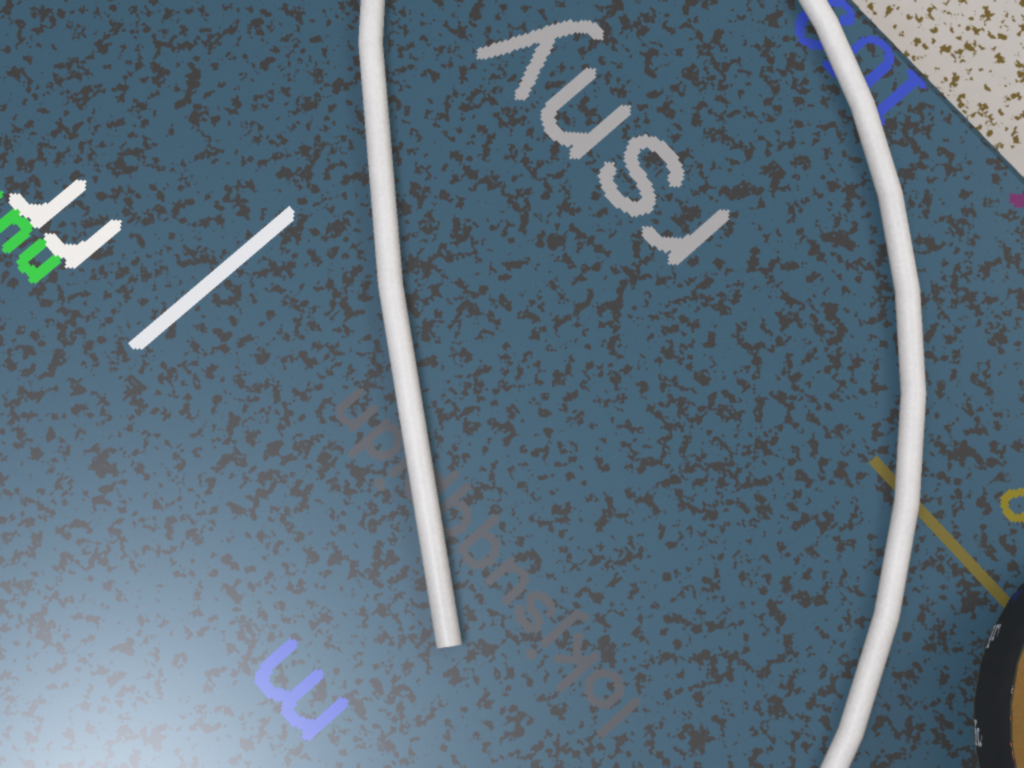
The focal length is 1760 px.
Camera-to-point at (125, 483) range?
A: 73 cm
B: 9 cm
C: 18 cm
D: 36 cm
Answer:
D: 36 cm
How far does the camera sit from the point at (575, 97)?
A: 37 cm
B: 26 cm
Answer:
A: 37 cm
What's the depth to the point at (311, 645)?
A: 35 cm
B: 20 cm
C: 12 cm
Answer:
A: 35 cm
